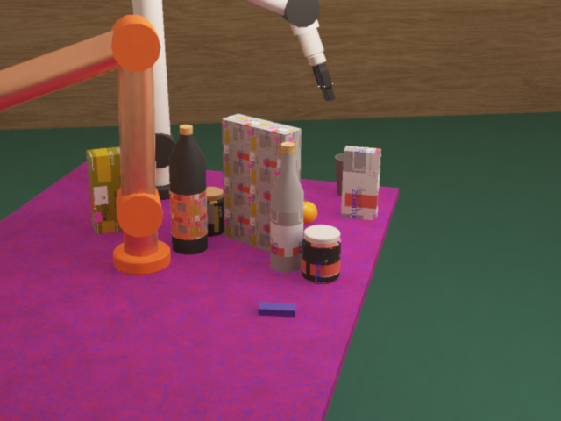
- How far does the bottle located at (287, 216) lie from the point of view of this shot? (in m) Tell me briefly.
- Close to 1.91 m.
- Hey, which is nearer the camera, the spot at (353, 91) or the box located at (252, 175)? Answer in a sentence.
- Pretty sure it's the box located at (252, 175).
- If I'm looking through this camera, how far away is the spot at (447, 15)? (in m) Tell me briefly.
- About 5.60 m from the camera.
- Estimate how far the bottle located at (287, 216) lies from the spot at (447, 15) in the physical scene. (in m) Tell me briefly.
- ~4.06 m
